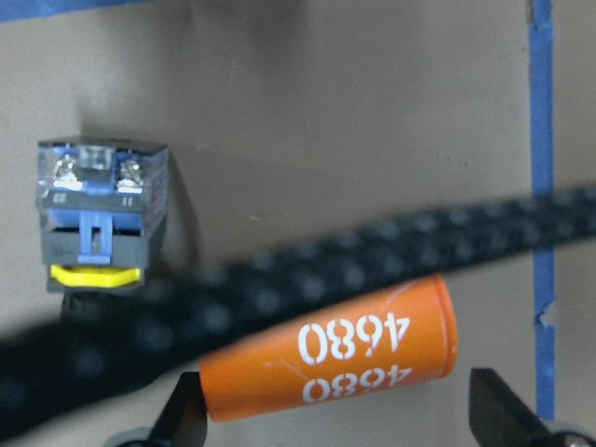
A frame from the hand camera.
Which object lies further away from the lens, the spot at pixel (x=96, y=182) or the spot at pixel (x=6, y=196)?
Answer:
The spot at pixel (x=6, y=196)
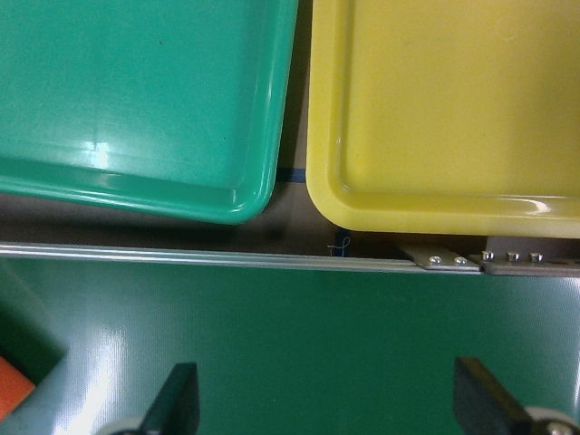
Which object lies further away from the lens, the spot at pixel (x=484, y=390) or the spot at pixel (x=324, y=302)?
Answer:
The spot at pixel (x=324, y=302)
